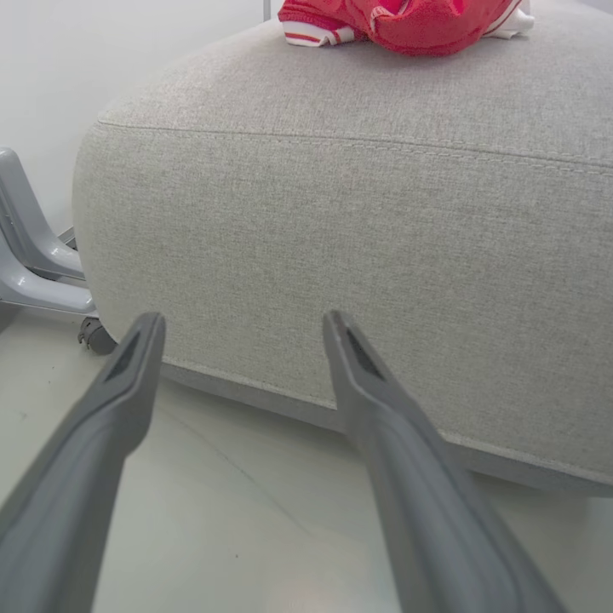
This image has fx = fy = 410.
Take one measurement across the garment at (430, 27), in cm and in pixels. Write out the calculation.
Physical span ≈ 18.6 cm
Edges: (283, 27), (530, 27)
Apparent span = 530 - 283 = 247 px
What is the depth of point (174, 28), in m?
0.86
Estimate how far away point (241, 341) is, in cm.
34.0
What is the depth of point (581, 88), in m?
0.24
